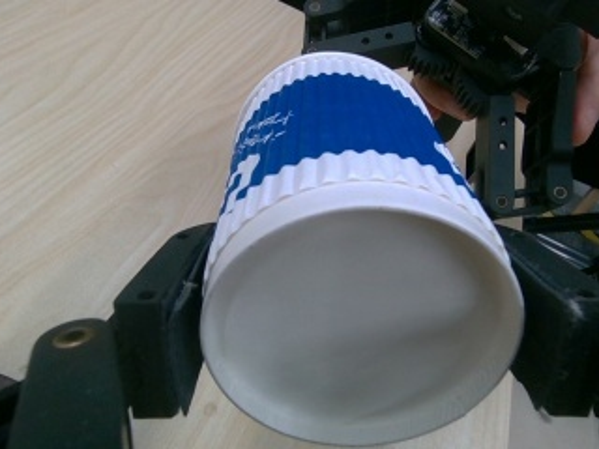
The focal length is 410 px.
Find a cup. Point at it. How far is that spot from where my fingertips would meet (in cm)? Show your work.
Where the fingertips would meet: pixel (342, 251), depth ~ 11.4 cm
Cup: pixel (360, 326), depth ~ 7.4 cm
Ahead = object depth - fingertip depth = 7.4 - 11.4 = -4.0 cm
Right of the fingertips ~ 0.0 cm
Down from the fingertips ~ 1.1 cm
Distance = sqrt(ahead**2 + right**2 + down**2) = sqrt((-4.0)**2 + 0.0**2 + 1.1**2) = 4.1 cm
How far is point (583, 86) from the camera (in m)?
0.175
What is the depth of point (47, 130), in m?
0.262
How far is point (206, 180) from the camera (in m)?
0.272
